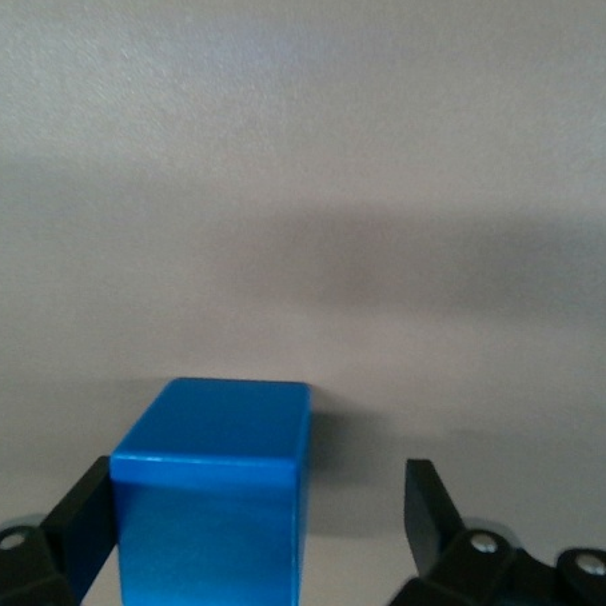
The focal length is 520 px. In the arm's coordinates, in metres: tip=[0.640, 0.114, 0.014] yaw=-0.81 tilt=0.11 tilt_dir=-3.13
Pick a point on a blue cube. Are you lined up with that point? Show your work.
Blue cube: at (211, 493)
Where the gripper would land: (271, 475)
Offset right in the image ≈ -0.010 m
Offset up in the image ≈ 0.016 m (measured parallel to the ground, though from here the point appears below the landing spot)
Image right, in the arm's axes = (cos(yaw), sin(yaw)) = (cos(-0.81), sin(-0.81)) = (0.689, -0.724)
Image up, in the arm's axes = (-sin(yaw), cos(yaw)) = (0.724, 0.689)
Move = offset right × image right + offset up × image up = -0.010 × (0.689, -0.724) + 0.016 × (0.724, 0.689) = (0.005, 0.018) m
Goal = tip + move = (0.640, 0.114) + (0.005, 0.018) = (0.645, 0.132) m
Length of the move = √(0.005² + 0.018²) = 0.019 m
Lined up (within 0.02 m)? 0.019 < 0.02, so yes
